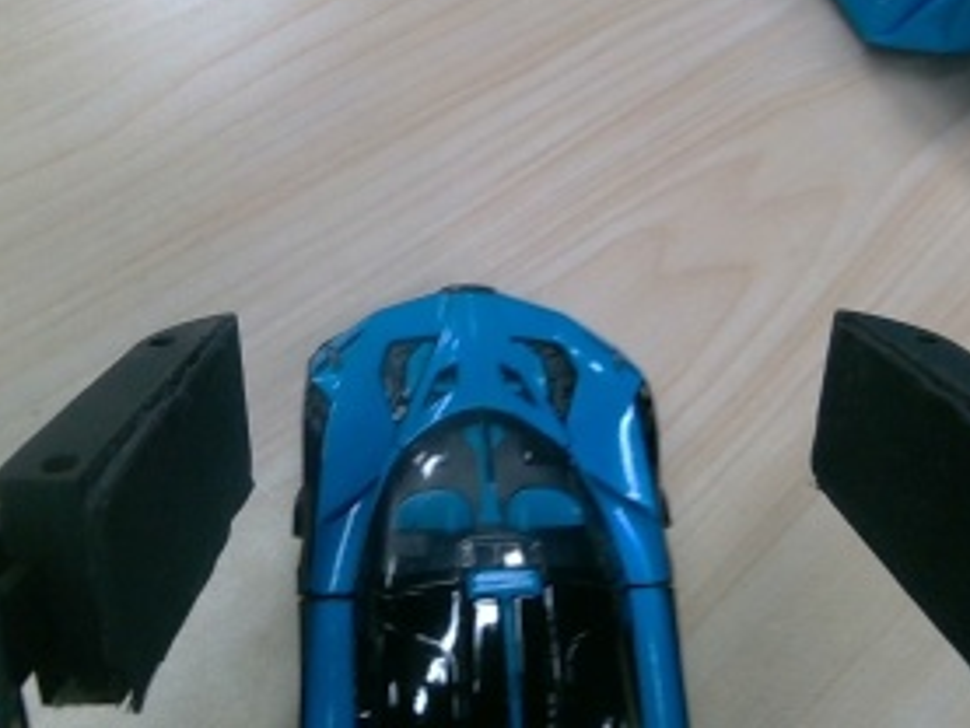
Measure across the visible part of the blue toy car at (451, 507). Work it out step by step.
Actual size ~ 6.3 cm
Opposite edges: (295, 507), (663, 507)
Apparent size = 663 - 295 = 368 px
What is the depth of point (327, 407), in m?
0.136
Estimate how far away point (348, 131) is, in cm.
19.5
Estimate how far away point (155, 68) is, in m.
0.197
